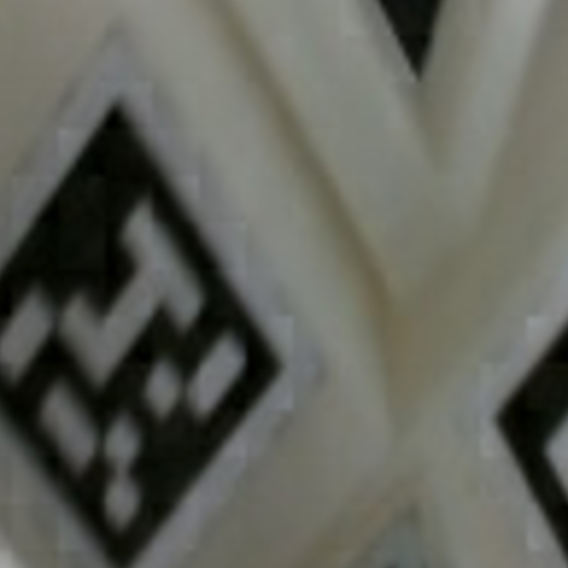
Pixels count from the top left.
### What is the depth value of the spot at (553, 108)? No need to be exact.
That's 9 cm.

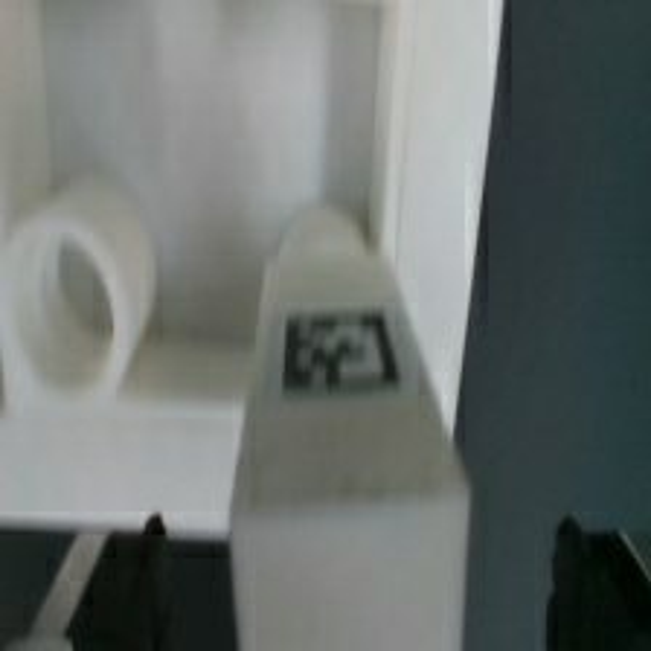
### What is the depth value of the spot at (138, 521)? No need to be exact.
That's 13 cm.

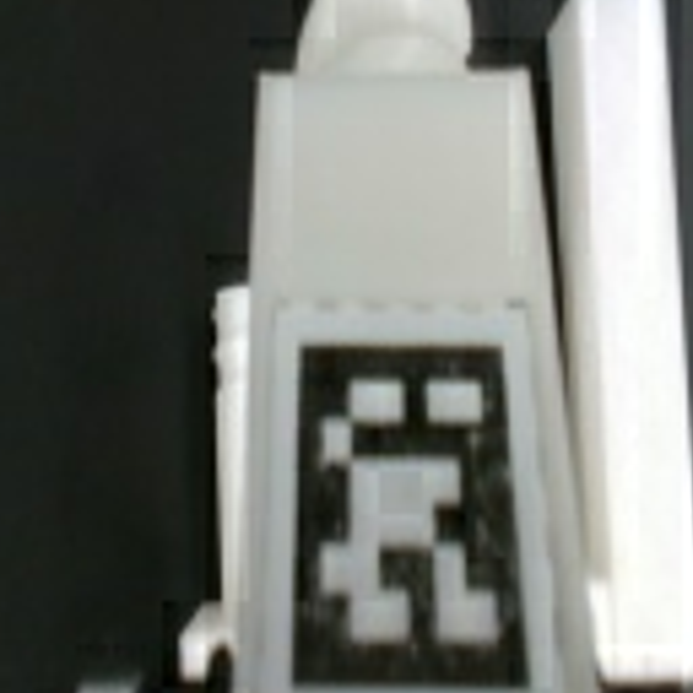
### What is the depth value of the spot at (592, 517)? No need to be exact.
That's 21 cm.

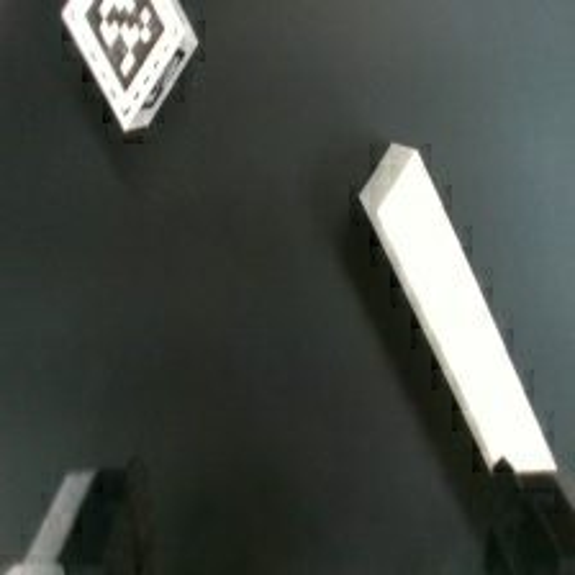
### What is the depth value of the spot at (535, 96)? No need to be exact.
That's 19 cm.

